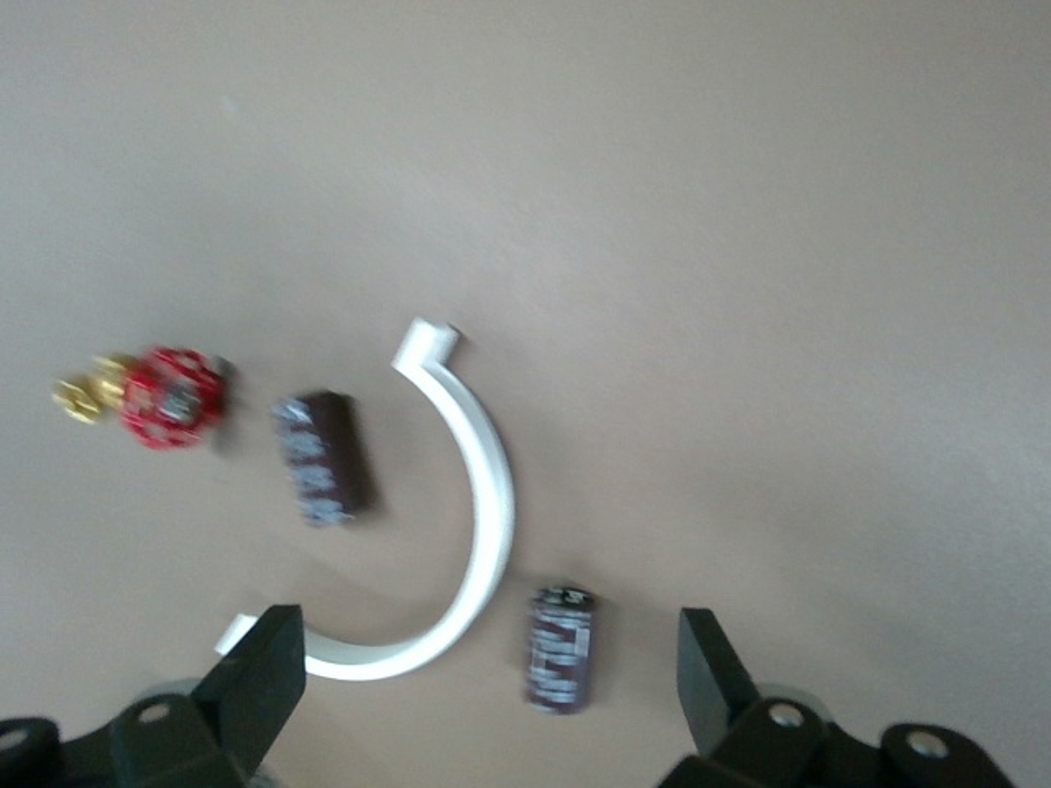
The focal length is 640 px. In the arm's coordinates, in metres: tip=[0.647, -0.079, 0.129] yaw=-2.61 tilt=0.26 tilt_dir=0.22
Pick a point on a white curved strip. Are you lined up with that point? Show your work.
White curved strip: pixel (480, 491)
Spot straight below the gripper: (579, 533)
Gap right in the image ≈ -0.038 m
Gap up in the image ≈ 0.022 m
Image right, in the arm's axes = (cos(yaw), sin(yaw)) = (cos(-2.61), sin(-2.61)) = (-0.862, -0.507)
Image up, in the arm's axes = (-sin(yaw), cos(yaw)) = (0.507, -0.862)
Move = gap right × image right + gap up × image up = -0.038 × (-0.862, -0.507) + 0.022 × (0.507, -0.862) = (0.044, 0.000) m
Target = tip + move = (0.647, -0.079) + (0.044, 0.000) = (0.691, -0.079) m
Length of the move = √(0.044² + 0.000²) = 0.044 m
Lined up (within 0.02 m)? 0.044 ≥ 0.02, so no
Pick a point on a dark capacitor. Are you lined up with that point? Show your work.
Dark capacitor: pixel (560, 649)
Spot straight below the gripper: (579, 533)
Gap right in the image ≈ -0.004 m
Gap up in the image ≈ -0.044 m
Image right, in the arm's axes = (cos(yaw), sin(yaw)) = (cos(-2.61), sin(-2.61)) = (-0.862, -0.507)
Image up, in the arm's axes = (-sin(yaw), cos(yaw)) = (0.507, -0.862)
Move = gap right × image right + gap up × image up = -0.004 × (-0.862, -0.507) + (-0.044) × (0.507, -0.862) = (-0.019, 0.040) m
Target = tip + move = (0.647, -0.079) + (-0.019, 0.040) = (0.628, -0.039) m
Length of the move = √((-0.019)² + 0.040²) = 0.044 m
Lined up (within 0.02 m)? 0.044 ≥ 0.02, so no
